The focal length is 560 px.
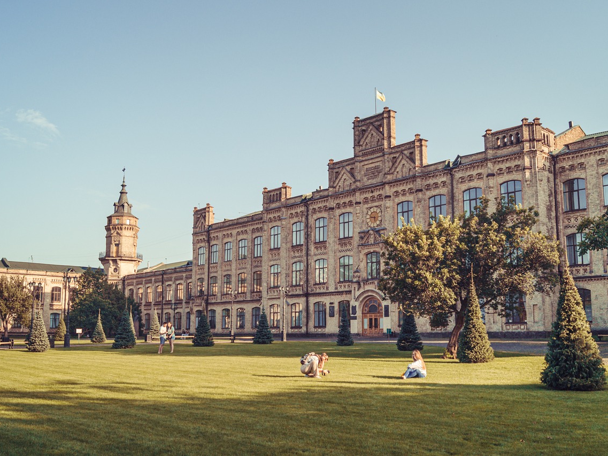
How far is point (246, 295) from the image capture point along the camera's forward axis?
6752 cm

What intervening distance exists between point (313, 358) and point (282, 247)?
44.3 m

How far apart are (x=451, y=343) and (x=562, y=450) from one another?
1914 centimetres

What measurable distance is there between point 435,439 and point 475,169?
3971 centimetres

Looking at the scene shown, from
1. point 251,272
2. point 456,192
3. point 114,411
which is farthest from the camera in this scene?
point 251,272

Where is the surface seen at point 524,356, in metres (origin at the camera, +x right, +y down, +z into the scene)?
(10.53, 6.12, 26.86)

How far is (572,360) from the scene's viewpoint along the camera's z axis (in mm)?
16158

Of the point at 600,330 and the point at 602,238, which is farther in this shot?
the point at 600,330

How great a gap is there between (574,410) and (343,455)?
6722 mm

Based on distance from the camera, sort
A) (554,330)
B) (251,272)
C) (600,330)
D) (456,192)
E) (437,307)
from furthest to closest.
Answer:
(251,272), (456,192), (600,330), (437,307), (554,330)

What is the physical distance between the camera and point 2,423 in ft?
37.3

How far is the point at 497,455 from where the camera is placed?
9262 millimetres

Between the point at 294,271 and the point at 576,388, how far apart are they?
154 ft

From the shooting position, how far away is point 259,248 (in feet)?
220

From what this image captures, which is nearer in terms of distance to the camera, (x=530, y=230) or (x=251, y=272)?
(x=530, y=230)

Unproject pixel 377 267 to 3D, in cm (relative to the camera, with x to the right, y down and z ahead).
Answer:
(700, 371, 5339)

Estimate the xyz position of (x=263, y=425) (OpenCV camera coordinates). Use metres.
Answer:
(-0.80, 3.93, 11.14)

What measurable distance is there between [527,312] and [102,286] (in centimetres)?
5708

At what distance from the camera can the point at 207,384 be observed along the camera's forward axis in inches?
677

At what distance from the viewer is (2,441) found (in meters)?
9.92

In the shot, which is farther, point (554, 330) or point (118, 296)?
point (118, 296)

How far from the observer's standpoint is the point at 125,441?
993 centimetres

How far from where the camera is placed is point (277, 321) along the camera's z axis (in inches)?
2480
